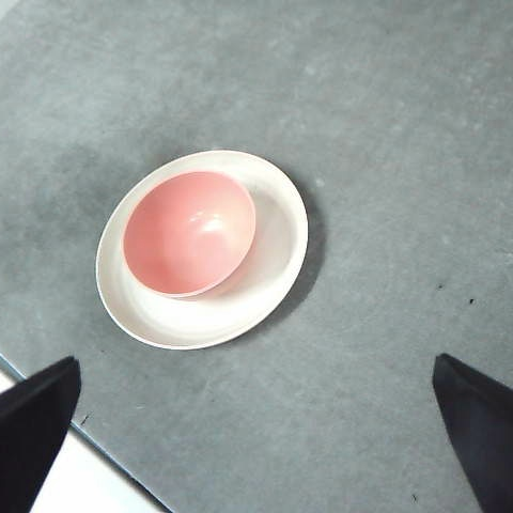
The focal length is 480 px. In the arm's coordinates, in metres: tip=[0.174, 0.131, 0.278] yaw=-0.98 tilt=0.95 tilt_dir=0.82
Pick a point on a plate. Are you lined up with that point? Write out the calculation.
Plate: pixel (213, 317)
Spot straight below the gripper: (367, 485)
Offset right in the image ≈ -0.116 m
Offset up in the image ≈ 0.133 m
Image right, in the arm's axes = (cos(yaw), sin(yaw)) = (cos(-0.98), sin(-0.98)) = (0.557, -0.830)
Image up, in the arm's axes = (-sin(yaw), cos(yaw)) = (0.830, 0.557)
Move = offset right × image right + offset up × image up = -0.116 × (0.557, -0.830) + 0.133 × (0.830, 0.557) = (0.046, 0.170) m
New position = tip + move = (0.174, 0.131) + (0.046, 0.170) = (0.220, 0.301) m
Length of the move = √(0.046² + 0.170²) = 0.176 m
Lined up (within 0.02 m)? 0.176 ≥ 0.02, so no
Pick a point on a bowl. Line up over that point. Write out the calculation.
Bowl: pixel (189, 232)
Spot straight below the gripper: (367, 485)
Offset right in the image ≈ -0.139 m
Offset up in the image ≈ 0.218 m
Image right, in the arm's axes = (cos(yaw), sin(yaw)) = (cos(-0.98), sin(-0.98)) = (0.557, -0.830)
Image up, in the arm's axes = (-sin(yaw), cos(yaw)) = (0.830, 0.557)
Move = offset right × image right + offset up × image up = -0.139 × (0.557, -0.830) + 0.218 × (0.830, 0.557) = (0.104, 0.237) m
New position = tip + move = (0.174, 0.131) + (0.104, 0.237) = (0.278, 0.368) m
Length of the move = √(0.104² + 0.237²) = 0.259 m
Lined up to begin with (within 0.02 m)? 0.259 ≥ 0.02, so no
